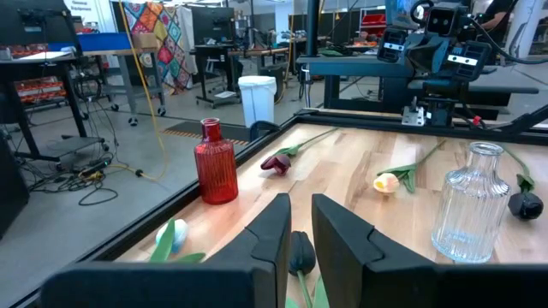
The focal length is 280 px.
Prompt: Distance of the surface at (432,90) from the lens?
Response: Around 63.7 cm.

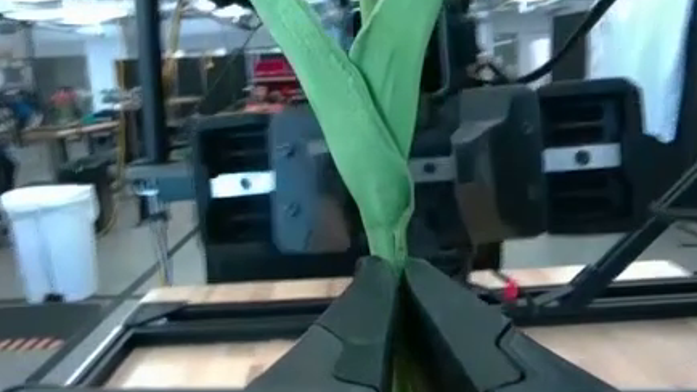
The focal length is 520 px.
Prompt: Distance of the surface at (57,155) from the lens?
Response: Around 418.2 cm.

